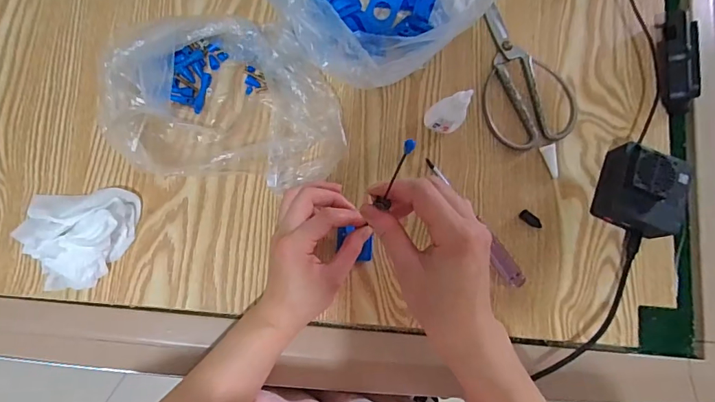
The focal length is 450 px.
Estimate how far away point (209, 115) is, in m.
0.376
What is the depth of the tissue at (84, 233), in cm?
40.2
